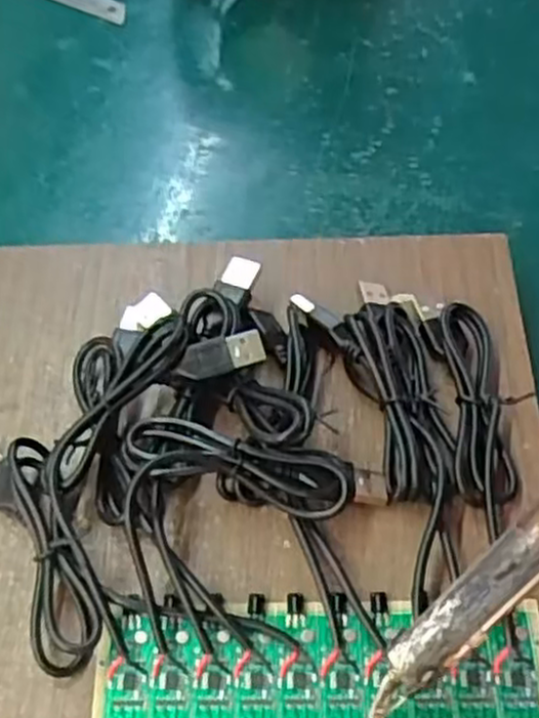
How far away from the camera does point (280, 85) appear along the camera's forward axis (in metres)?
0.454

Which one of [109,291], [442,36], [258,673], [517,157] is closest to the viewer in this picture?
[258,673]

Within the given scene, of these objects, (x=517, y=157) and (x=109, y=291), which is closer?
(x=109, y=291)

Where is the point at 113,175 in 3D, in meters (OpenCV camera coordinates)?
(-0.081, -0.094, 0.414)

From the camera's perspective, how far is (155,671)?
9.64 inches

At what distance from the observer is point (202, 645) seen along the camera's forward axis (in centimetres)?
24.6

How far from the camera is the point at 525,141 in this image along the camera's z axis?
0.420m

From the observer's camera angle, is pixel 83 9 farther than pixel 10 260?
Yes

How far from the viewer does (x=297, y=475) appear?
0.268m

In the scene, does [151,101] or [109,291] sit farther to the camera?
[151,101]

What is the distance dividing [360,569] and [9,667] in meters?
0.120

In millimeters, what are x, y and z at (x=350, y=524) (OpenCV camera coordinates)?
(28, 58, 271)

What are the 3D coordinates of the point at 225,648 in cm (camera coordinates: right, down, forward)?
(-1.4, 9.3, 24.8)

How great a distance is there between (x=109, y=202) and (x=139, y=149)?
3.9 cm

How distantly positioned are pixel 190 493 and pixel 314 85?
0.872ft

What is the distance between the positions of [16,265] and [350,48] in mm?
239

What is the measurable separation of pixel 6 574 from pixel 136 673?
0.059 meters

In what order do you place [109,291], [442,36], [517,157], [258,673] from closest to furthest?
[258,673] < [109,291] < [517,157] < [442,36]

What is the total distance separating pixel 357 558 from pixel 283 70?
30.5 centimetres

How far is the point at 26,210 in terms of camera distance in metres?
0.403

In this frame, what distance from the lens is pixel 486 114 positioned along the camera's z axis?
1.431 feet

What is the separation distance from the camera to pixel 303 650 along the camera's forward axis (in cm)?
24.7

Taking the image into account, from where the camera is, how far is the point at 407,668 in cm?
21.4
